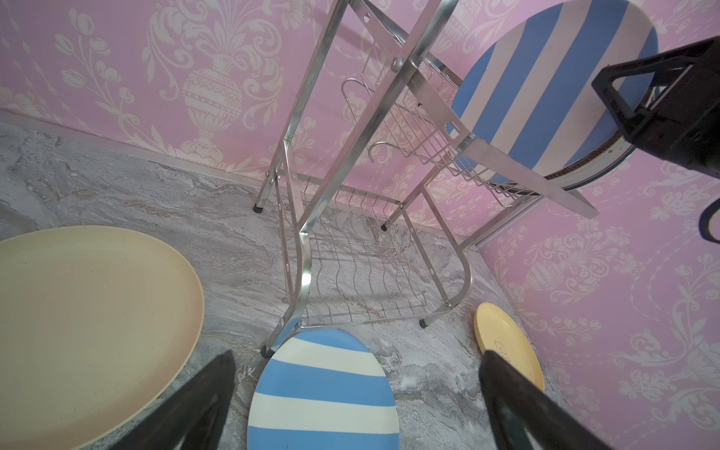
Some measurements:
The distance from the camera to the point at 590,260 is 0.683 meters.
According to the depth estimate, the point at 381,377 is 0.380 meters from the camera.
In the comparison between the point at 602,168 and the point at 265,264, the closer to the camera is the point at 602,168.
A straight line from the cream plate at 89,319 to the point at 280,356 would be 0.196 meters long.
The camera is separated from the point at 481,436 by 0.427 meters.
